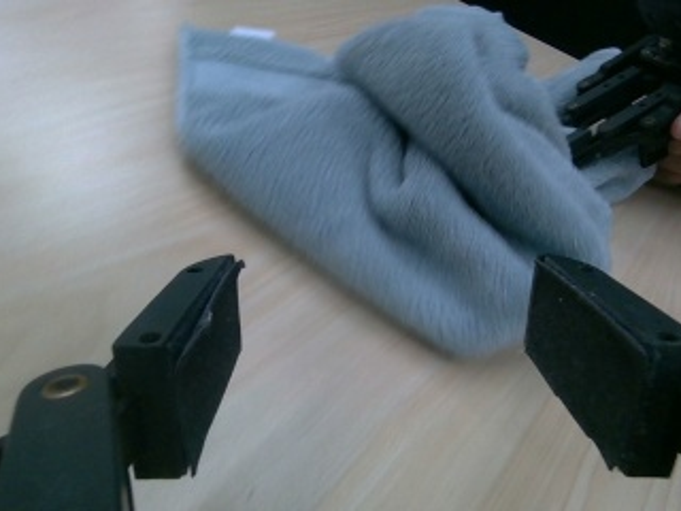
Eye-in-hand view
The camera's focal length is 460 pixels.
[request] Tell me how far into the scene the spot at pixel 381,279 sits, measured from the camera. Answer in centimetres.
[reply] 19.8 cm
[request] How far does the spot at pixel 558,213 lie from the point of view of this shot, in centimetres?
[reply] 18.9 cm
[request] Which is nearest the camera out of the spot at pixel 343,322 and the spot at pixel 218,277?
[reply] the spot at pixel 218,277
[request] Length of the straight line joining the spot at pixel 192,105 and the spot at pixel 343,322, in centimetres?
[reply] 15.2 cm
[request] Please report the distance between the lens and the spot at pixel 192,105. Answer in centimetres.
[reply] 25.5 cm
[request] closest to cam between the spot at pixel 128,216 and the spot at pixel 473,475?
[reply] the spot at pixel 473,475
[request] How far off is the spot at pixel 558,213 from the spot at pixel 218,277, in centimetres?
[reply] 15.1 cm
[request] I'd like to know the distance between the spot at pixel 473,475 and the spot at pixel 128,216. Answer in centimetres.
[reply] 17.7 cm
